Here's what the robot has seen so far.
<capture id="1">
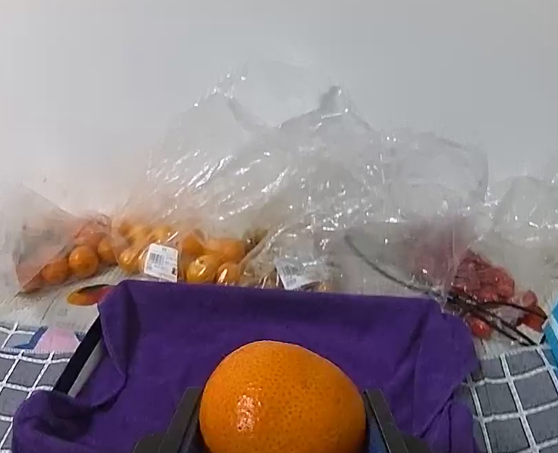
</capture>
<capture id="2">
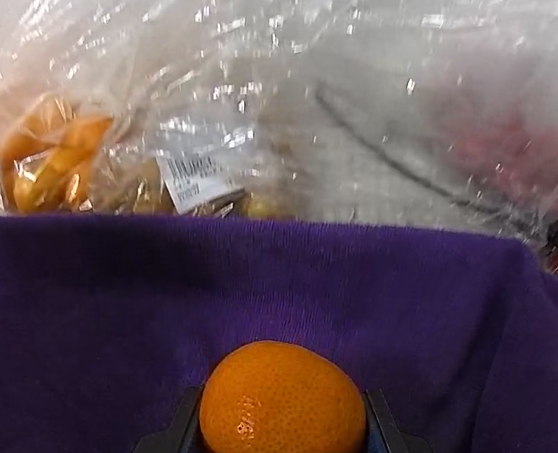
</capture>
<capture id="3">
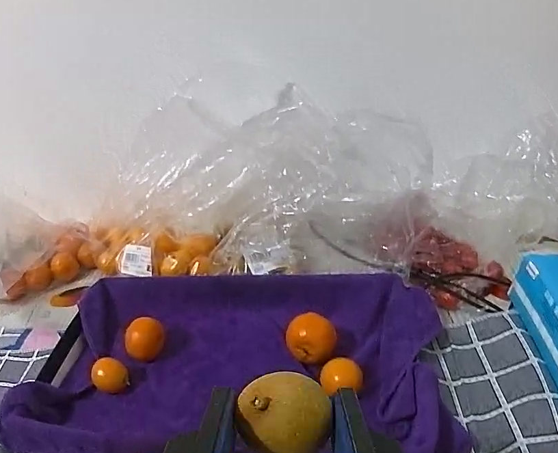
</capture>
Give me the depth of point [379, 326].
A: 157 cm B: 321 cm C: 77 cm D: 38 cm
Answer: D
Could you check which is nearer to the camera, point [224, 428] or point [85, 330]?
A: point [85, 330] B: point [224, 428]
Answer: B
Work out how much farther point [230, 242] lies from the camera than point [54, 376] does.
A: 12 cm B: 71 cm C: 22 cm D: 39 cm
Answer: A
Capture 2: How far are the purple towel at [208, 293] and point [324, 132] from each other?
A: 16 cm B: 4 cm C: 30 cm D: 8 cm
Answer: D
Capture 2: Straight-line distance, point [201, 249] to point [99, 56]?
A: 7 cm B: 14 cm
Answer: B
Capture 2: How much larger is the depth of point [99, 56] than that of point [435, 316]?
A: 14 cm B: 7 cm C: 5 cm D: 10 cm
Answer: B
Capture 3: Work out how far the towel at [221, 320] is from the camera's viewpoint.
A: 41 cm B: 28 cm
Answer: A
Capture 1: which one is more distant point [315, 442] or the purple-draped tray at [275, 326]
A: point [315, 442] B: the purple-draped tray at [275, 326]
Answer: B
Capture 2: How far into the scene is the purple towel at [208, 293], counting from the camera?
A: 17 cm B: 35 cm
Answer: A
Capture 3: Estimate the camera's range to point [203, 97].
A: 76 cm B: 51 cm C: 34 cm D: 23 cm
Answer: B
